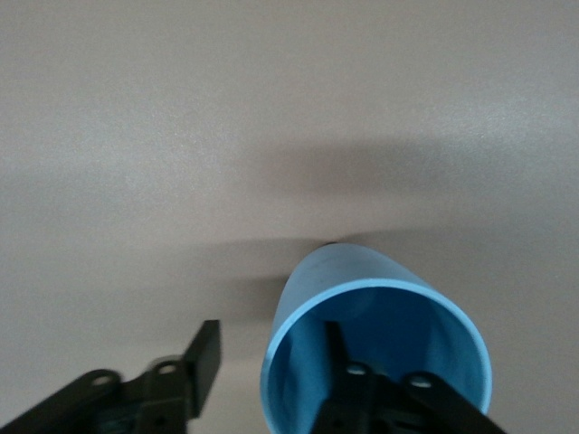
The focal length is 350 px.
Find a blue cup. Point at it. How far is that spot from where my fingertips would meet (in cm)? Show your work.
Where the fingertips would meet: pixel (270, 353), depth ~ 16.4 cm
Blue cup: pixel (403, 329), depth ~ 17.0 cm
Ahead = object depth - fingertip depth = 17.0 - 16.4 = 0.6 cm
Right of the fingertips ~ 6.4 cm
Down from the fingertips ~ -0.9 cm
Distance = sqrt(ahead**2 + right**2 + down**2) = sqrt(0.6**2 + 6.4**2 + (-0.9)**2) = 6.5 cm
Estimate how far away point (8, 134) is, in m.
0.19
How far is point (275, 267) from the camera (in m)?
0.21
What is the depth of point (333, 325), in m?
0.15
